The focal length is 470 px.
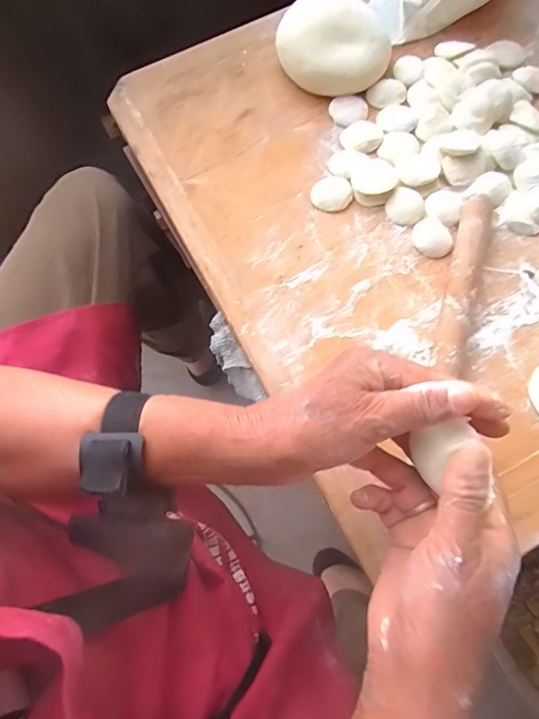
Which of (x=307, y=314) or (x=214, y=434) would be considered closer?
(x=214, y=434)

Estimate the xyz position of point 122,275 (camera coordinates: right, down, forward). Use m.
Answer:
(-0.158, -0.090, 0.493)

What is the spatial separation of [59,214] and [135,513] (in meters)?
0.336

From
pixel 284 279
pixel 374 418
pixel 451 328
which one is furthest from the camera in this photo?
pixel 284 279

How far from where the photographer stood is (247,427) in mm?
246

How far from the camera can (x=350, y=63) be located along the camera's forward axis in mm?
485

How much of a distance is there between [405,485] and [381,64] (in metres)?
0.446

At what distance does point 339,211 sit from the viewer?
45.4 cm

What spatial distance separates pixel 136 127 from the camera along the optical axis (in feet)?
1.631

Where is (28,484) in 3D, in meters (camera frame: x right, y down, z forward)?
(-0.138, 0.071, 0.266)

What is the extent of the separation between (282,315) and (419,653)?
0.275 m

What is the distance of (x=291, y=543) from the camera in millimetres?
858

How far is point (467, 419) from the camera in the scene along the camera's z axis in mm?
273

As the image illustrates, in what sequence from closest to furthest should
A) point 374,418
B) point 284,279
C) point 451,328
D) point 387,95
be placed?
point 374,418 → point 451,328 → point 284,279 → point 387,95

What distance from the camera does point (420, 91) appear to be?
0.493 meters

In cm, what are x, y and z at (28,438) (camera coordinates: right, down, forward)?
(-13.1, 4.3, 25.3)

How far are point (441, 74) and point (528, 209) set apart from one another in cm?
18.4

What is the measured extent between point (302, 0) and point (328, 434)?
48.7 cm

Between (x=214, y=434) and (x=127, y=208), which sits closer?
(x=214, y=434)

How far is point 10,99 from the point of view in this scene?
2.296ft

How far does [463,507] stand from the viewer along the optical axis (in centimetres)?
23.5

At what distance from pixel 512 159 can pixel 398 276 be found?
6.59 inches

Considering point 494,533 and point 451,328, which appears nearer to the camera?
point 494,533
